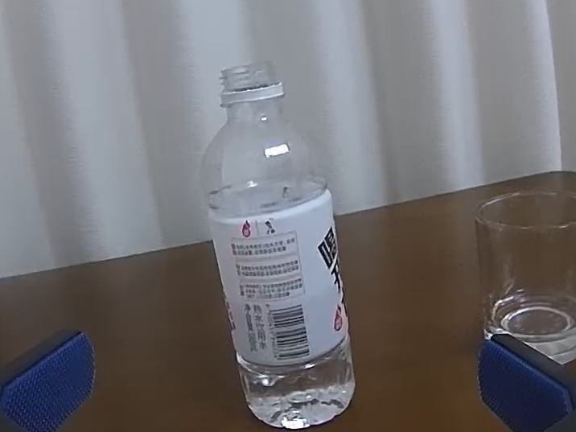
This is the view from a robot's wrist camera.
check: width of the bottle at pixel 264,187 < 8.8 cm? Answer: yes
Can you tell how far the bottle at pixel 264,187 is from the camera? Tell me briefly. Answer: The bottle at pixel 264,187 sits about 26.2 cm away.
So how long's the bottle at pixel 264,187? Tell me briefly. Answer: 18.0 cm or so.
